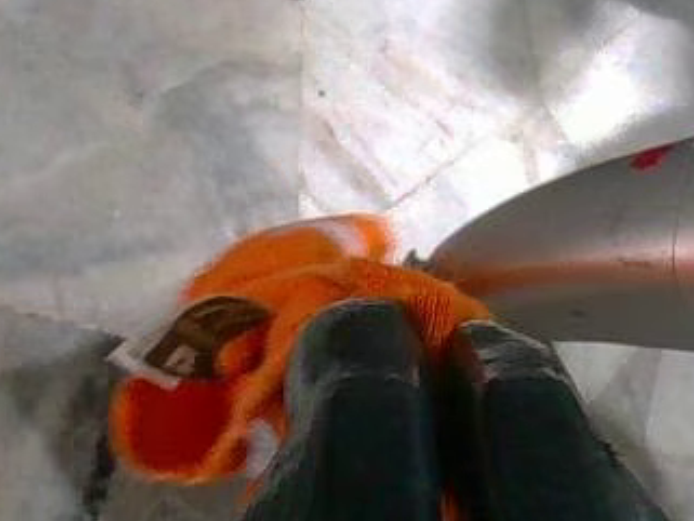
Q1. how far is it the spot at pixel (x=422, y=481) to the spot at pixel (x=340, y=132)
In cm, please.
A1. ~81.8cm

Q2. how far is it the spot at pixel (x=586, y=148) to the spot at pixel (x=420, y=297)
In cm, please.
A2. ~91.6cm

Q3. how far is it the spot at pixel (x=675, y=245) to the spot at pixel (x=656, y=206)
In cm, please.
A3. ~1.9cm

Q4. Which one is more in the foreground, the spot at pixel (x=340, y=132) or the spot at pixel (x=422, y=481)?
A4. The spot at pixel (x=422, y=481)

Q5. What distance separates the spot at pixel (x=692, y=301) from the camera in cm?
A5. ~34.3cm

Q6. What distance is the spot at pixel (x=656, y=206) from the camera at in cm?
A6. ~34.9cm

